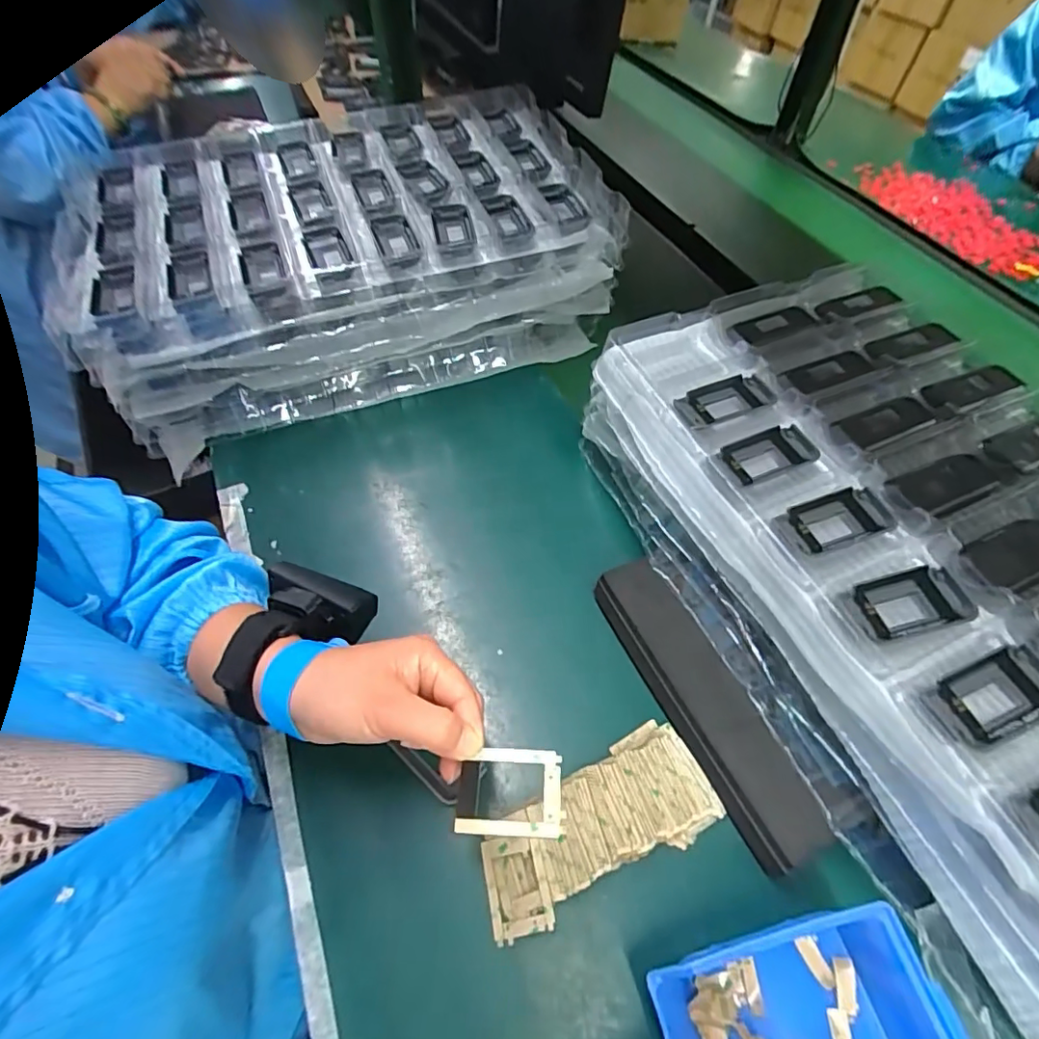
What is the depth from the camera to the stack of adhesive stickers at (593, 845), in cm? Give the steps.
Edges: (488, 908), (700, 767)
Actual size across the view ≈ 16.5 cm
Size in the image = sqrt((700 - 488)^2 + (908 - 767)^2) = 255 px
Focal length ≈ 540 px
Distance = focal length * actual size / size in the image = 540 * 16.5 / 255 = 34.9 cm
